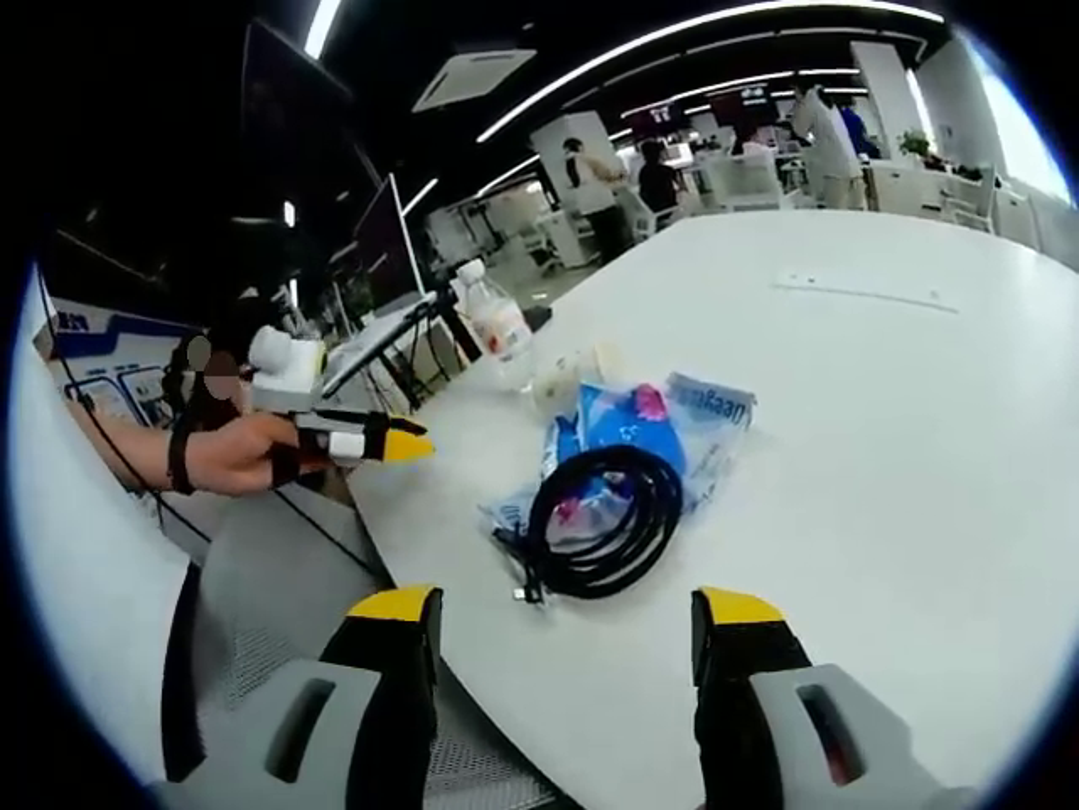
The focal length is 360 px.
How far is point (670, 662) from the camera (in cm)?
15.4
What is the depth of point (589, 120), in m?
3.40
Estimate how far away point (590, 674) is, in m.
0.17
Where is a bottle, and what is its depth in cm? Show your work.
Pixel: (493, 311)
Opposite edges: (479, 335), (521, 312)
Size in the image = √((521 − 479)² + (335 − 312)²) = 48 px
Physical size ≈ 5.6 cm
Distance from the camera = focal length × physical size ÷ size in the image = 360 × 5.6 ÷ 48 = 42.0 cm
